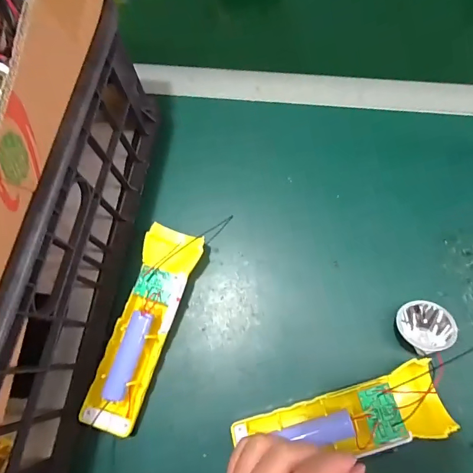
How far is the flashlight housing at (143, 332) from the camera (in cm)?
30.9
